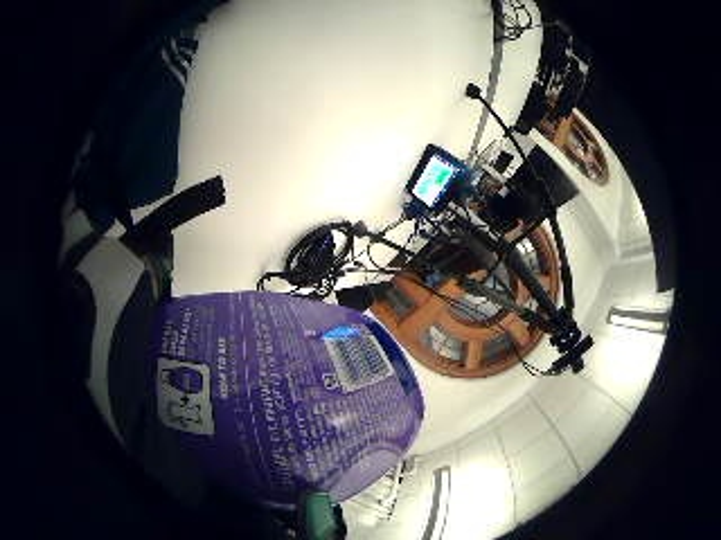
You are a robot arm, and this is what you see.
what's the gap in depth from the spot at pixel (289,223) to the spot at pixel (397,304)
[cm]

Something like 231 cm.

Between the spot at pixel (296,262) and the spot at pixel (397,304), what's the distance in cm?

About 241 cm, straight-line.

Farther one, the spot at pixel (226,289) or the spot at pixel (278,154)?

Looks like the spot at pixel (226,289).

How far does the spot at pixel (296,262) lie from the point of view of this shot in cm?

31 cm, roughly.

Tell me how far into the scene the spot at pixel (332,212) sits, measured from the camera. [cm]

Depth: 28 cm.

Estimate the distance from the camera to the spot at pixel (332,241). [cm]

It's 30 cm away.

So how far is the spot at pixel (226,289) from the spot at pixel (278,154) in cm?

I'd say 21 cm.

